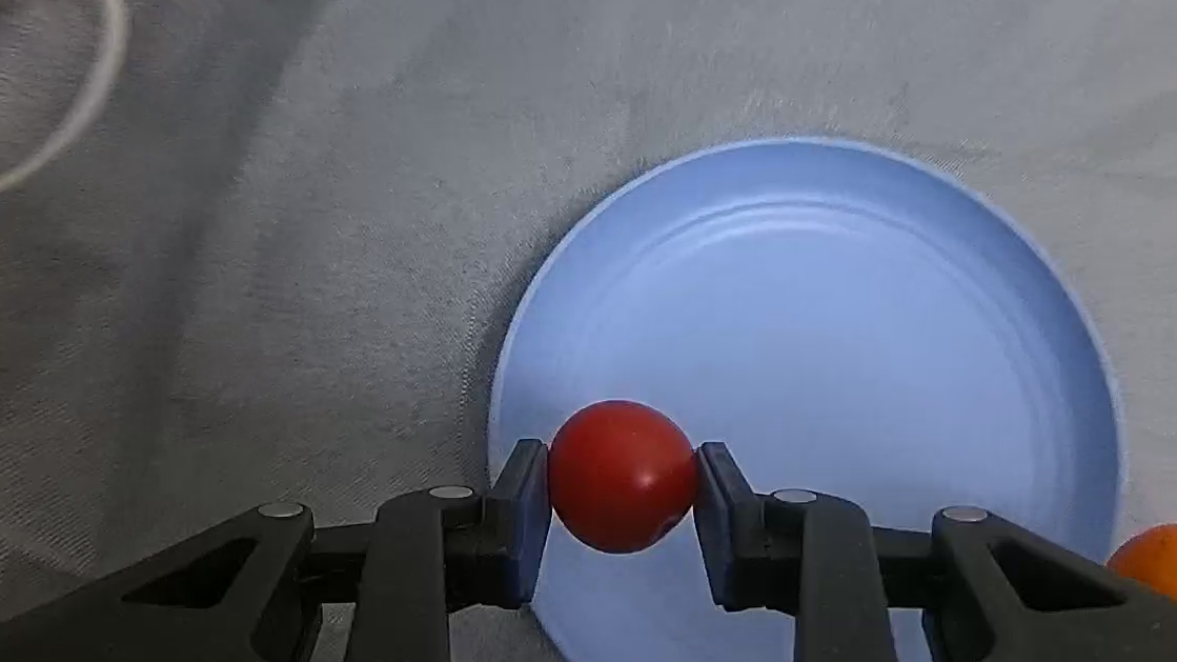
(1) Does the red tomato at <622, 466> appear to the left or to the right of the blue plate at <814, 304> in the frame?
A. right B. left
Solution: B
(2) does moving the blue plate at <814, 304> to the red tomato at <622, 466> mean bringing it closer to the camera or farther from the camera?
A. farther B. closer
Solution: B
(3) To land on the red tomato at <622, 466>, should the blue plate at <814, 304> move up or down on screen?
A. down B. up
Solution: A
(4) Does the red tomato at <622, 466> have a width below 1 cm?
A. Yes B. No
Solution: B
